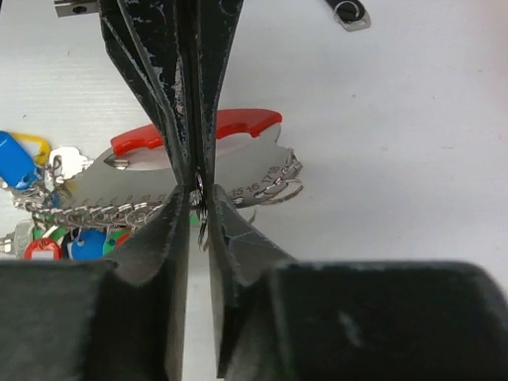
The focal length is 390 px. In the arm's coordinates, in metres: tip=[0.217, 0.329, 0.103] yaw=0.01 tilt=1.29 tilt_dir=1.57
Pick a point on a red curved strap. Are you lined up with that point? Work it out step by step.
Red curved strap: pixel (132, 139)
Going straight down, the gripper lands at: (199, 196)
Error right in the image: about -0.041 m
Error up in the image: about 0.057 m
Image right, in the arm's axes = (cos(yaw), sin(yaw)) = (cos(0.01), sin(0.01)) = (1.000, 0.010)
Image up, in the arm's axes = (-sin(yaw), cos(yaw)) = (-0.010, 1.000)
Move = error right * image right + error up * image up = -0.041 * (1.000, 0.010) + 0.057 * (-0.010, 1.000) = (-0.042, 0.057) m
Target = tip + move = (0.217, 0.329) + (-0.042, 0.057) = (0.175, 0.386) m
Distance to move = sqrt((-0.042)^2 + 0.057^2) = 0.071 m
Lined up (within 0.02 m)? 0.071 >= 0.02, so no
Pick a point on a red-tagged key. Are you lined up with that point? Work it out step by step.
Red-tagged key: pixel (42, 249)
Going straight down, the gripper lands at: (199, 196)
Error right in the image: about -0.093 m
Error up in the image: about -0.009 m
Image right, in the arm's axes = (cos(yaw), sin(yaw)) = (cos(0.01), sin(0.01)) = (1.000, 0.010)
Image up, in the arm's axes = (-sin(yaw), cos(yaw)) = (-0.010, 1.000)
Move = error right * image right + error up * image up = -0.093 * (1.000, 0.010) + (-0.009) * (-0.010, 1.000) = (-0.093, -0.010) m
Target = tip + move = (0.217, 0.329) + (-0.093, -0.010) = (0.124, 0.319) m
Distance to move = sqrt((-0.093)^2 + (-0.010)^2) = 0.094 m
Lined up (within 0.02 m)? 0.094 >= 0.02, so no
